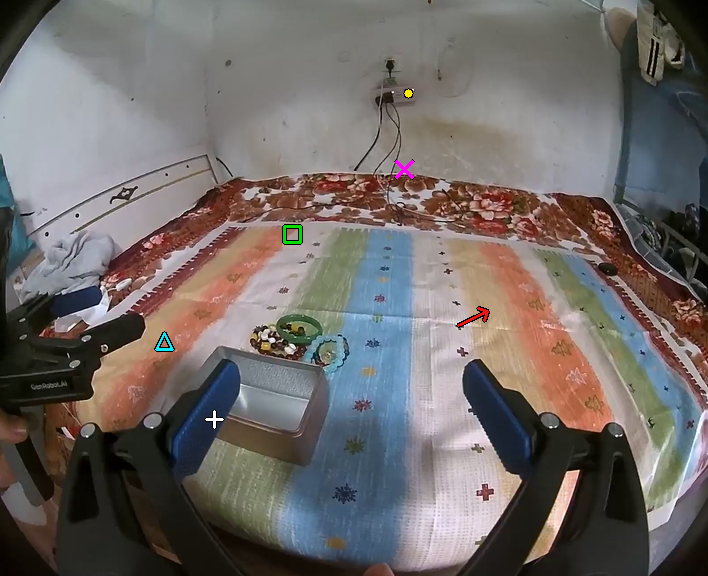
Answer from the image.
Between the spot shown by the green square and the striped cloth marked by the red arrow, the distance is 0.563 m.
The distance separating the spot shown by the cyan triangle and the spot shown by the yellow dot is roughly 1.165 m.
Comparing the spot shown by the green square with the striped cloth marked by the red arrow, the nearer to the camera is the striped cloth marked by the red arrow.
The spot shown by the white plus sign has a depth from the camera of 0.081 m.
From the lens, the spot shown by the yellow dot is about 0.901 m away.
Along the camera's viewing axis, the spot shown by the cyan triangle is 0.392 m out.
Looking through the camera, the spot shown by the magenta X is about 1.110 m away.
